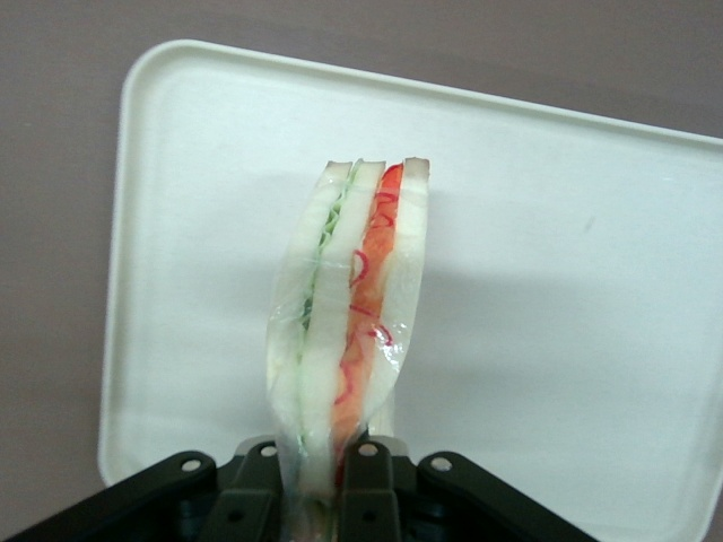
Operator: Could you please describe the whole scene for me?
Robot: A black two-fingered gripper at the bottom of the view is holding a wrapped sandwich upright, with white bread and layers of green and orange-red filling. Behind it is a large white tray with rounded corners and a raised rim. The tray rests on a plain brownish-grey surface.
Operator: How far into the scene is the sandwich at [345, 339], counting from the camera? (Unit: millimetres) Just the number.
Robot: 133
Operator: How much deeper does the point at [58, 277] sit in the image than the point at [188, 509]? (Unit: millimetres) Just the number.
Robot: 145
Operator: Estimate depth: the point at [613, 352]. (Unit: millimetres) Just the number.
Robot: 266
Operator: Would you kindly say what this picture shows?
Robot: It shows a black gripper holding a sandwich in clear wrapping over a white tray.
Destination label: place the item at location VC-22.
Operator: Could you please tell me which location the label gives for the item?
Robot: The label gives the location as VC-22.
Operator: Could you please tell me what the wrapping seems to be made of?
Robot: Clear plastic film.
